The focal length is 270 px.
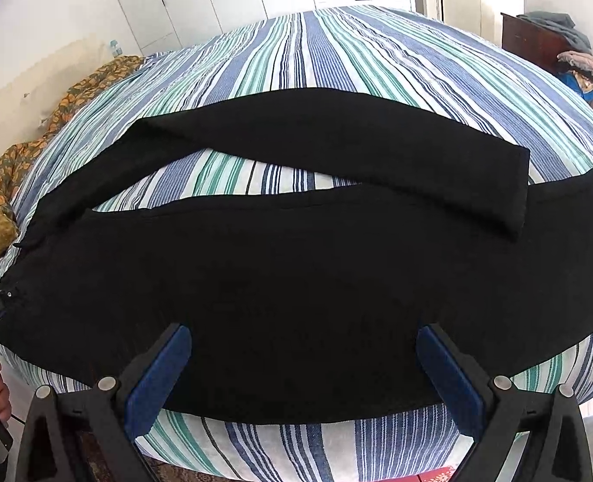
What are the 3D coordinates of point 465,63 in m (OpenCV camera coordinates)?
(0.301, -0.323, 0.329)

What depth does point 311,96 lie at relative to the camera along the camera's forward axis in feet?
1.004

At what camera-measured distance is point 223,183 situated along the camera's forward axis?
0.820 feet

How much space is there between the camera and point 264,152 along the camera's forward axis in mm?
265

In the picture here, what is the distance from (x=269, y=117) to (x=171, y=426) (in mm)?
317

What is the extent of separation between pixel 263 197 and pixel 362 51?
1.405 feet

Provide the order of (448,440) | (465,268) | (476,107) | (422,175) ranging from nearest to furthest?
(448,440) → (465,268) → (422,175) → (476,107)

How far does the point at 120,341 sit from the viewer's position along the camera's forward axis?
14.8cm

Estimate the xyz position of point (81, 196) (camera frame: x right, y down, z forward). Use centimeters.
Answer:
(-36.8, -7.9, 34.2)

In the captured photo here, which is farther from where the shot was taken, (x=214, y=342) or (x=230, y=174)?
(x=230, y=174)

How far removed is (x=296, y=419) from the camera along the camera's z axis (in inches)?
3.92

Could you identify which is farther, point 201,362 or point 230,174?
point 230,174

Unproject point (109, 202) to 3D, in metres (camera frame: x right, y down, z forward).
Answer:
(-0.269, -0.057, 0.314)

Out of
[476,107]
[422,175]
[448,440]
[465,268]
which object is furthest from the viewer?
[476,107]

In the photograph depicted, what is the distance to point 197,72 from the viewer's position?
2.081ft

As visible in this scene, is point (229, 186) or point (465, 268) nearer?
point (465, 268)

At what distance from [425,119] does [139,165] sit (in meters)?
0.372

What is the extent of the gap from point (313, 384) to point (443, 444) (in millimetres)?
78

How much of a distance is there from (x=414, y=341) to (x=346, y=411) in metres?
0.044

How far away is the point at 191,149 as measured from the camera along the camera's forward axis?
31.7cm

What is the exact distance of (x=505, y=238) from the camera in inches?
5.06

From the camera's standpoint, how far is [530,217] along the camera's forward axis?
13.4cm

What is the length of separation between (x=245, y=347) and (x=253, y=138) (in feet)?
0.762
